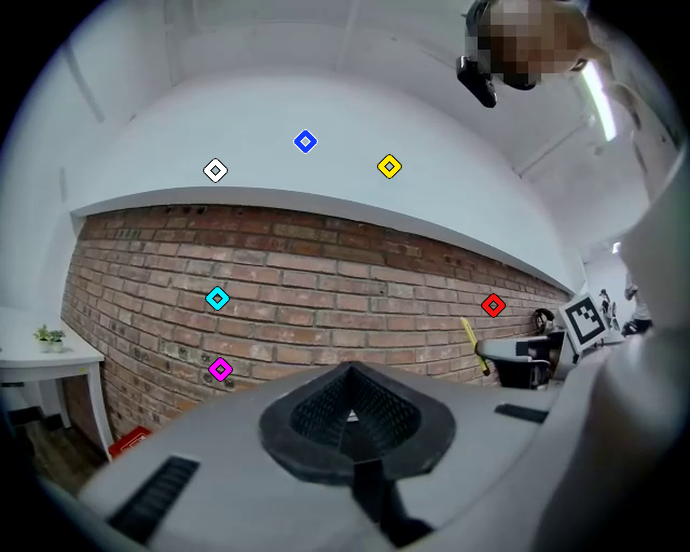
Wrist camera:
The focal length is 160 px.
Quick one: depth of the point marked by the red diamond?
69.2 centimeters.
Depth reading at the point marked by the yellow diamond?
55.1 centimeters.
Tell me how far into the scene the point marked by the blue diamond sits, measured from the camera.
50.0 centimeters.
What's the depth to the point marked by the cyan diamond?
43.9 centimeters.
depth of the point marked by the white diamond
39.5 centimeters.
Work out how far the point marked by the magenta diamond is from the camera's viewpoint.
38.4 centimeters.
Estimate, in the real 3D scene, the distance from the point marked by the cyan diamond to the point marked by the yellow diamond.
77.6 centimeters.
